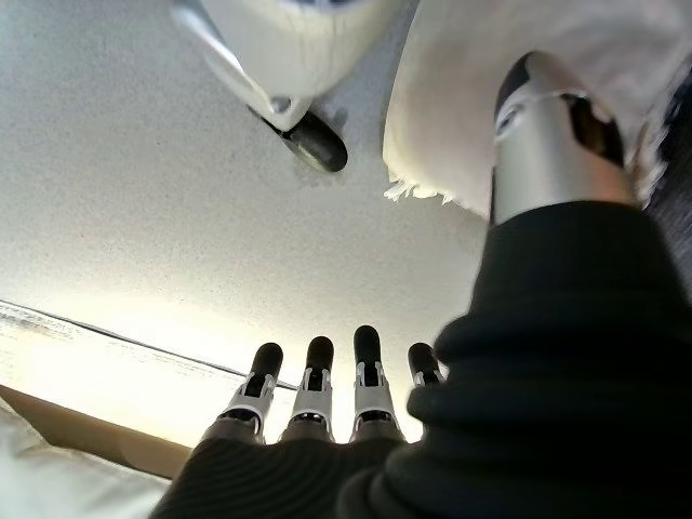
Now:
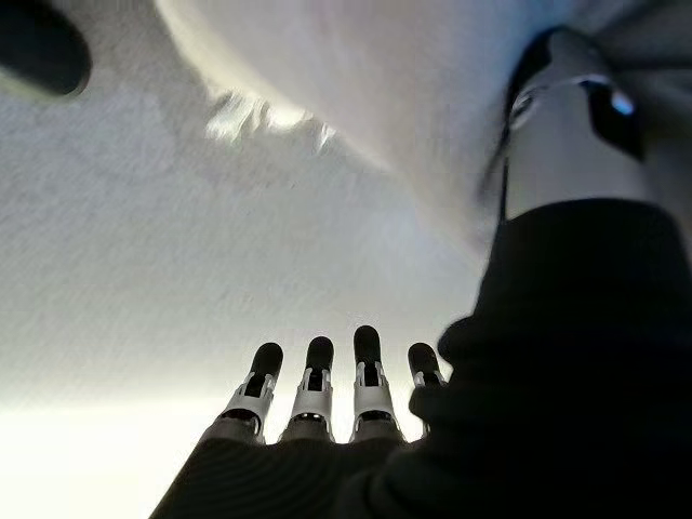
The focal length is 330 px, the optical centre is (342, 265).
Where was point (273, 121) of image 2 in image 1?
[417, 192]
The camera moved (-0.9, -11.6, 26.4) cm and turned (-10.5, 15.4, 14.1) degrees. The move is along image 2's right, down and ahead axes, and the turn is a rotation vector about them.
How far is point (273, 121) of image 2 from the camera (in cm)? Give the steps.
Same point in image 1: (417, 192)
Lens distortion: small
Corrected for the turn = (417, 192) rotated by (10.5, -15.4, -14.1) degrees = (301, 121)
Parallax in x = 301 − 273 = 28 px
Pixels from centre = 301 − 342 = -41 px
Depth = (focal length × move right − pixels from centre × move ahead) / parallax = (330 × (-0.9) − (-41) × 26.4) / 28 = (-297 − (-1082.4)) / 28 = 785.4 / 28 = 28.1 cm
